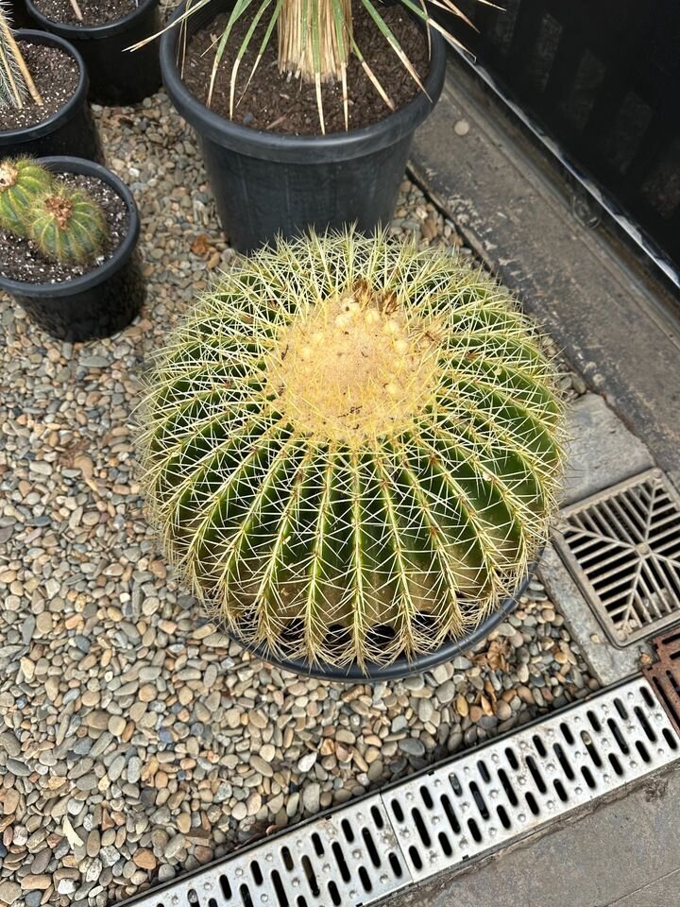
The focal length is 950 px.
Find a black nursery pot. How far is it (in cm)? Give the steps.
Position in the image: (402, 659)
Opposite edges: (258, 657), (516, 606)
Apparent span = sqrt((516 - 258)**2 + (657 - 606)**2) = 263 px
True span ~ 29.0 cm
Depth = focal length * true span / apparent span = 950 * 29.0 / 263 = 104.8 cm
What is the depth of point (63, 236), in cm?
130.0
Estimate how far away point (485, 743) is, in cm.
119.0
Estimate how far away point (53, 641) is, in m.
1.258
